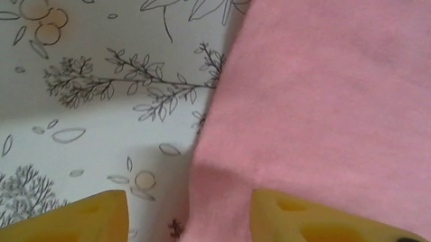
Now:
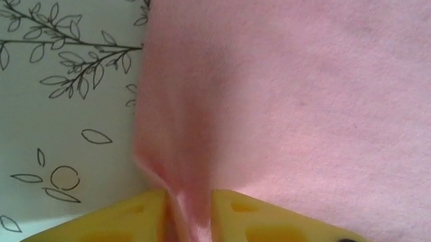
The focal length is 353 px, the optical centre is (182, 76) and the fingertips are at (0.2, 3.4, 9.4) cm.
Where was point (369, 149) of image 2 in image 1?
[387, 153]
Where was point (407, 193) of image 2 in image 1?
[417, 194]
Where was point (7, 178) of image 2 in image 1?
[104, 179]
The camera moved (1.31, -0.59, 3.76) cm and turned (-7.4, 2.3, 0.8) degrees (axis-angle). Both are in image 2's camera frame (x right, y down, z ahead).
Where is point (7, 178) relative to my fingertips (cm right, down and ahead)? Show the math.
In image 1: (104, 179)
Lens distortion: small
Without the rotation = (104, 179) rotated by (7.4, -2.3, -0.8) degrees = (93, 133)
Parallax in x = 93 - 7 = 86 px
Pixels from centre = 93 - 182 = -89 px
Depth = (focal length · move right - pixels from centre · move ahead) / parallax = (353 · 1.31 - (-89) · 3.76) / 86 = (462.43 - (-334.64)) / 86 = 797.07 / 86 = 9.3 cm
Right of the camera = (x - centre x) · depth / focal length = (7 - 182) · 9.3 / 353 = -4.6 cm
Down from the camera = (y - centre y) · depth / focal length = (178 - 76) · 9.3 / 353 = 2.7 cm
Offset = (right, down, depth) - fingertips = (-4.6, 2.7, 9.3) - (0.2, 3.4, 9.4) = (-4.8, -0.7, -0.1) cm
Between the fingers? maybe
